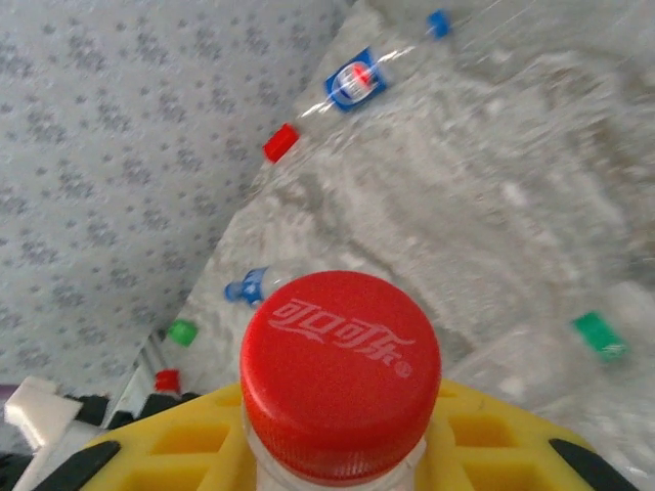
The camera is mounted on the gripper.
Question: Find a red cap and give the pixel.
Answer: column 341, row 373

